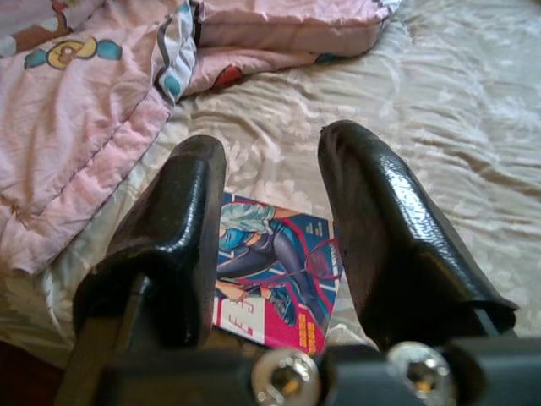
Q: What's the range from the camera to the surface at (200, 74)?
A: Approx. 52.0 centimetres
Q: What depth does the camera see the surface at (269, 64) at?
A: Approx. 55.9 centimetres
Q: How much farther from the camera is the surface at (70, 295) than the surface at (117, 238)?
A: Approx. 27.6 centimetres
